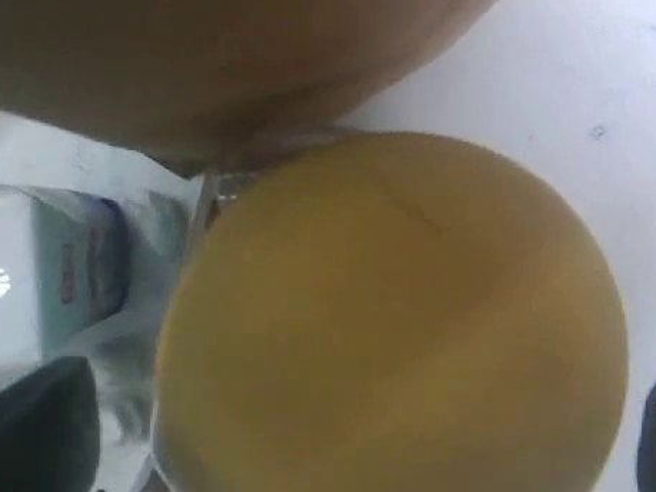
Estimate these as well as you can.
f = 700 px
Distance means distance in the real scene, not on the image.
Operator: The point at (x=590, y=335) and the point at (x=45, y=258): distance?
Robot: 5.3 inches
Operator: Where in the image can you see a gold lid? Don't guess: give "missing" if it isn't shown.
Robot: (x=393, y=293)
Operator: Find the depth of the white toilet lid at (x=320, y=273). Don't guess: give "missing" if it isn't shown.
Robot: missing
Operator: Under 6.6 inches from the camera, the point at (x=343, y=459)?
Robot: yes
